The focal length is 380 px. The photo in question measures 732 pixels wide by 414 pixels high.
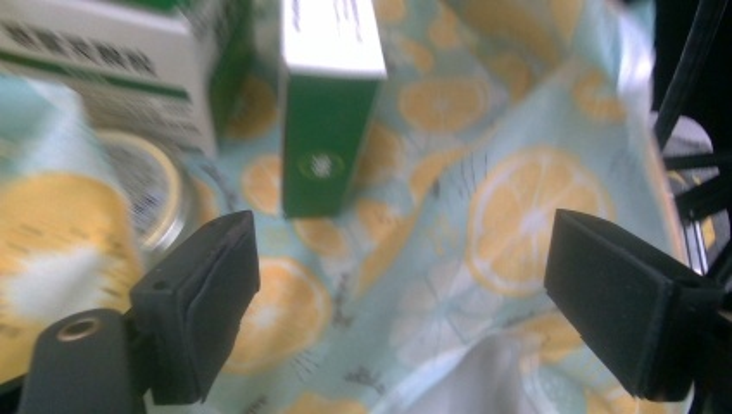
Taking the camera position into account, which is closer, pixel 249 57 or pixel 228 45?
pixel 228 45

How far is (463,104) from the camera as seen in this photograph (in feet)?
0.762

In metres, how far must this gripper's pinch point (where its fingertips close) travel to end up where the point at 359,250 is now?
0.066

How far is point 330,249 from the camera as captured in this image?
0.174 m

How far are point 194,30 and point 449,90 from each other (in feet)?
0.514

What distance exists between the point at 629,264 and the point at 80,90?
186 millimetres

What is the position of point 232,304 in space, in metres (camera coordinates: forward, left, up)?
(0.081, 0.029, -0.021)

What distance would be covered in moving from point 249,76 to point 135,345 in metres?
0.182

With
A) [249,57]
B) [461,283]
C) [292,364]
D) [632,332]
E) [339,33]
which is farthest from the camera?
[249,57]

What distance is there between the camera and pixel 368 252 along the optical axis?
0.177m

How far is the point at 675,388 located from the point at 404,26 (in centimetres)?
24.5

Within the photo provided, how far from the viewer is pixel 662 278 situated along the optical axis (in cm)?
6.3

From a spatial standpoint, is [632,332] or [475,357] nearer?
[632,332]

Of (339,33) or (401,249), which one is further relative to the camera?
(401,249)

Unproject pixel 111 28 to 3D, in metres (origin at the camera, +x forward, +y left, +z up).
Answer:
(0.121, 0.083, 0.058)

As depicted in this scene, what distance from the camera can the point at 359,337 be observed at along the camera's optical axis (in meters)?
0.159

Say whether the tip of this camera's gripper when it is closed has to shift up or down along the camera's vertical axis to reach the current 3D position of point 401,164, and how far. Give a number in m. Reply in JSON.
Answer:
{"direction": "up", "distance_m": 0.031}

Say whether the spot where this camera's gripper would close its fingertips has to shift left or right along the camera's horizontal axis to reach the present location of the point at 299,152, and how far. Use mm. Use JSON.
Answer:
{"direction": "left", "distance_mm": 33}

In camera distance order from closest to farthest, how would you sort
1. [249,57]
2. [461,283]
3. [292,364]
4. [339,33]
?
[339,33]
[292,364]
[461,283]
[249,57]

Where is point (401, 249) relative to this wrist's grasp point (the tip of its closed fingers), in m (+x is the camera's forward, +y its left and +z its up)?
(0.067, -0.007, -0.013)

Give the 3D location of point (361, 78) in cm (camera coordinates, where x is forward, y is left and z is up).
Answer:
(10.7, 0.1, 3.7)

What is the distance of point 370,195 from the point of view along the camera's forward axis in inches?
7.52

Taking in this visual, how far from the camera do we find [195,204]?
16.5cm

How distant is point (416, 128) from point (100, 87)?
0.493 feet

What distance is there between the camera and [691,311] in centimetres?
6.1

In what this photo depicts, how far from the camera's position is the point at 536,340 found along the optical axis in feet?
0.569
